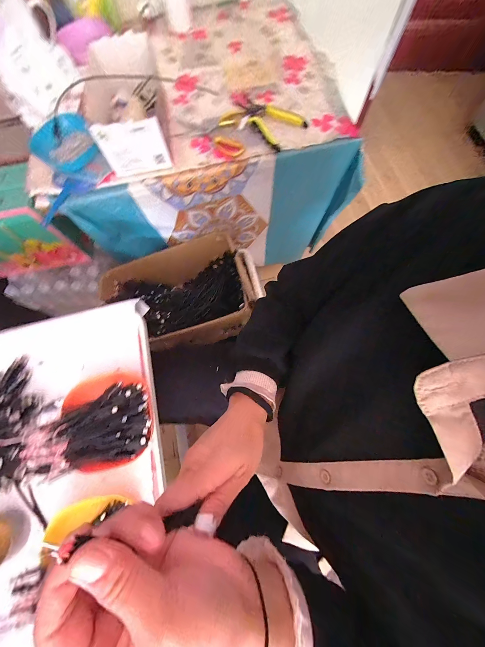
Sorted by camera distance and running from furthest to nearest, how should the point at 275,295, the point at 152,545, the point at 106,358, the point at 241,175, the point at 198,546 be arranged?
the point at 241,175
the point at 106,358
the point at 275,295
the point at 198,546
the point at 152,545

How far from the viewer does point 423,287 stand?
0.166 m

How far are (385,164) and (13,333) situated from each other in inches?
61.64

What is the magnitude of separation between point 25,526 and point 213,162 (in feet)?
2.339

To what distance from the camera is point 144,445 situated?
12.78 inches

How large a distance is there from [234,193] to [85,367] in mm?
501

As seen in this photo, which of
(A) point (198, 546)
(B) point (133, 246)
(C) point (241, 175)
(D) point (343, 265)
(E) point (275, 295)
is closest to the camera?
(A) point (198, 546)

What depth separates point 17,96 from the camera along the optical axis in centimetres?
47.0

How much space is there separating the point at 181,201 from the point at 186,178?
5.9cm

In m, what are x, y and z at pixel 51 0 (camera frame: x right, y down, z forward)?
(-0.448, -0.758, 0.529)

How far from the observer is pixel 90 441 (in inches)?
12.90

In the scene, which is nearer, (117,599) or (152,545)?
(117,599)

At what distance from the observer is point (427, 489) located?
17.4 centimetres

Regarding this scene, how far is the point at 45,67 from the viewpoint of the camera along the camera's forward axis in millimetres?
470

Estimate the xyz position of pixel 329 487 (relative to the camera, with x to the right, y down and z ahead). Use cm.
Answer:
(9.0, 16.7, 23.1)

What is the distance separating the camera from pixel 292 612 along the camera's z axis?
0.556 ft

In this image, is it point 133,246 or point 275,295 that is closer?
point 275,295

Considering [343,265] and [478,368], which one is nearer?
[478,368]

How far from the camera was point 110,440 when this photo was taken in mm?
328

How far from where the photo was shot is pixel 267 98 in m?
0.522

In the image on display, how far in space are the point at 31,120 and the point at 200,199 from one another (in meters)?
0.407

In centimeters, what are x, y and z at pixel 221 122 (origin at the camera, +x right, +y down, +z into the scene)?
(-4.7, -44.7, 50.3)

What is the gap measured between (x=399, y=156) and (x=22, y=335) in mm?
1590
